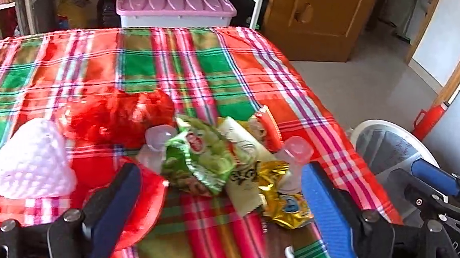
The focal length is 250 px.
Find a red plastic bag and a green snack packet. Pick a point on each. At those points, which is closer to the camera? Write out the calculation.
Red plastic bag: pixel (120, 119), depth ≈ 19.2 cm
Green snack packet: pixel (200, 162), depth ≈ 16.9 cm
Compare the depths: 16.9 < 19.2
Closer: green snack packet
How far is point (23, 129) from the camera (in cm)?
12.7
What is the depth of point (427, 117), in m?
0.923
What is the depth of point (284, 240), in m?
0.169
